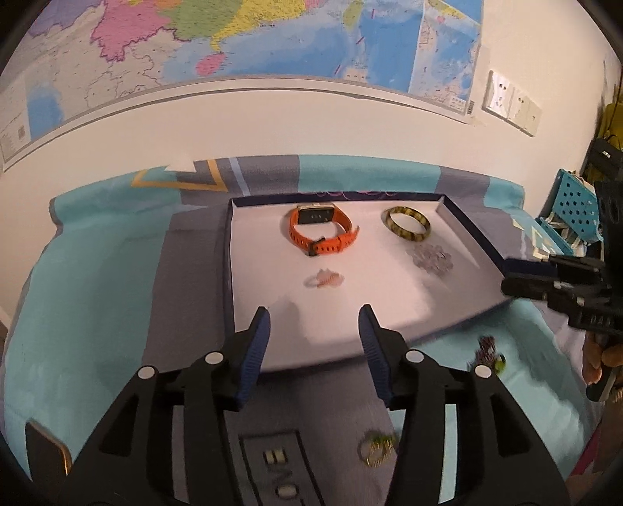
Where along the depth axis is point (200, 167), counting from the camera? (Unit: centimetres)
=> Somewhere near 27.7 cm.
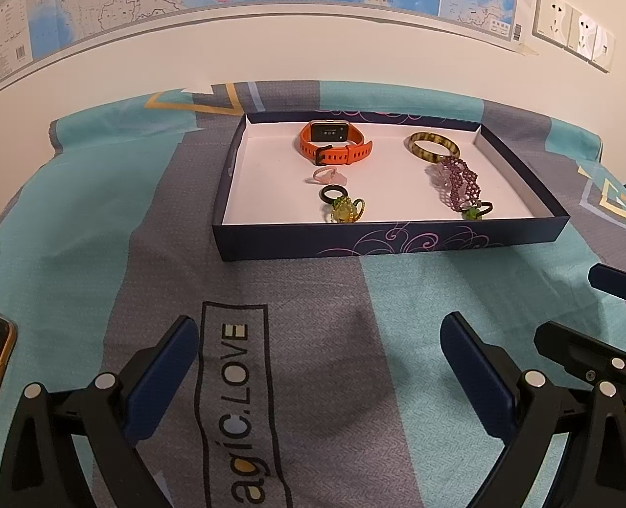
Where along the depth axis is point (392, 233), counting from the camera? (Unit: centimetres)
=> Somewhere near 19.0 cm.
